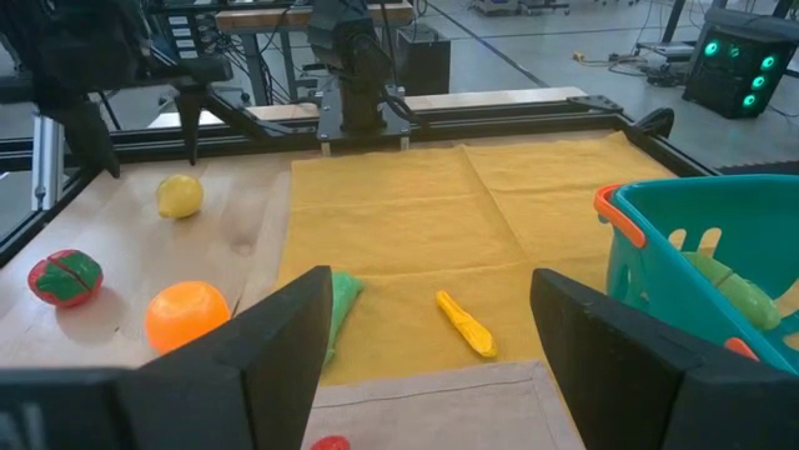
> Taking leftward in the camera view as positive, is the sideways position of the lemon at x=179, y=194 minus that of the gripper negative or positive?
positive
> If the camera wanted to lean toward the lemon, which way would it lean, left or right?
left
